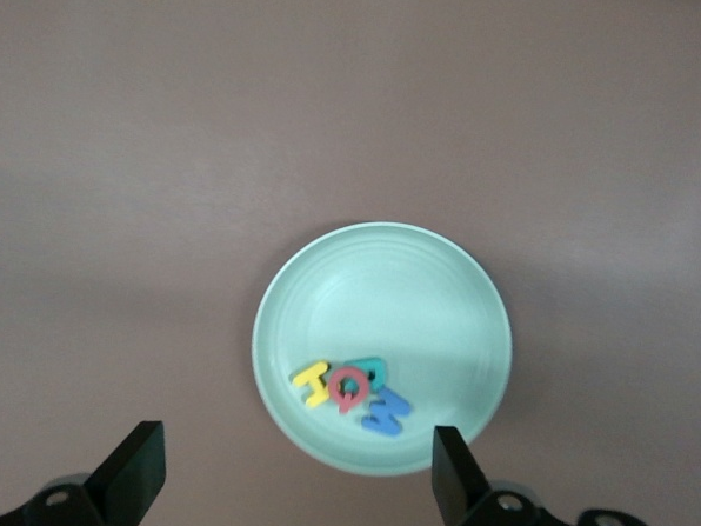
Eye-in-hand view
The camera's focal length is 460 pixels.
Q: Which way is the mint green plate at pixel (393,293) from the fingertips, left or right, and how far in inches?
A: Right by 2.5 inches
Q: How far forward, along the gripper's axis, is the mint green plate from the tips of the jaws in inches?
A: Approx. 8.2 inches
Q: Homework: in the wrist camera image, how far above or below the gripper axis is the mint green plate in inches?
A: Up by 1.2 inches
